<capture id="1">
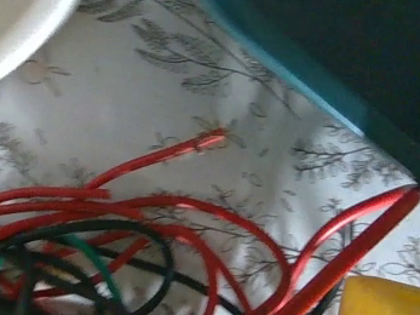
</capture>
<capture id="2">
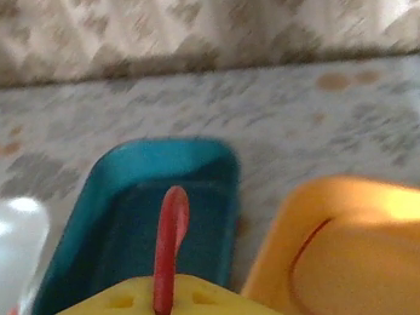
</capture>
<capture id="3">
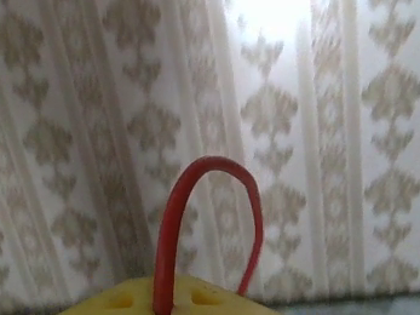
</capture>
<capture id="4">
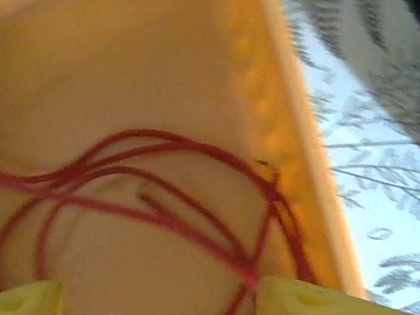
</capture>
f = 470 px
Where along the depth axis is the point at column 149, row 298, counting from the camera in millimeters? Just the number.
205
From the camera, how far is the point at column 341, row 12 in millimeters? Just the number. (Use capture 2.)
604
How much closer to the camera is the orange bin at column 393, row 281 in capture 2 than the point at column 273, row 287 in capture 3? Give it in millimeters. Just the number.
276
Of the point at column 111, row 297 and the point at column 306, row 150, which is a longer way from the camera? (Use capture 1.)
point at column 306, row 150
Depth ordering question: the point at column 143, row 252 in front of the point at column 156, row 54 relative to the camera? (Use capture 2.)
yes
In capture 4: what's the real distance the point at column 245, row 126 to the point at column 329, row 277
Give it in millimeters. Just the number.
79
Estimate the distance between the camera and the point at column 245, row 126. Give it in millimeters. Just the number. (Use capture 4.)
209
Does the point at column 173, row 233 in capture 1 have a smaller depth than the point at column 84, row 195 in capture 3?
yes
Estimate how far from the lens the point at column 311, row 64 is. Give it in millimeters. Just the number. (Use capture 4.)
213
